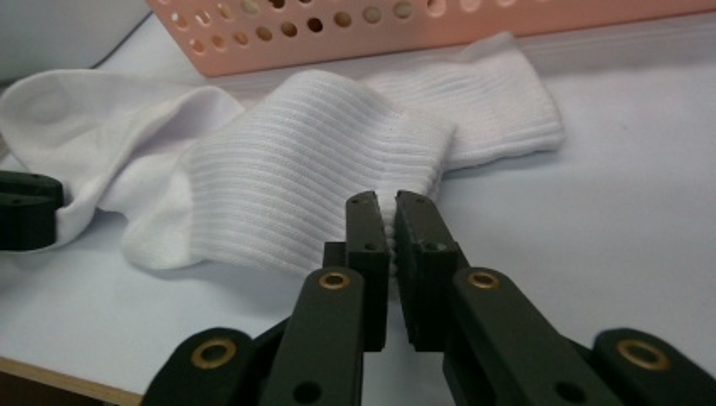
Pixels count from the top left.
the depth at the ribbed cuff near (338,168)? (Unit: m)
Approximately 0.115 m.
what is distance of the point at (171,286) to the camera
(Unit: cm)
Roughly 14.0 cm.
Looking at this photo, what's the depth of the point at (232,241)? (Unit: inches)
Around 4.1 in.
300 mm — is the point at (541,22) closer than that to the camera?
Yes.
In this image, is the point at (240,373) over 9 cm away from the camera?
No.
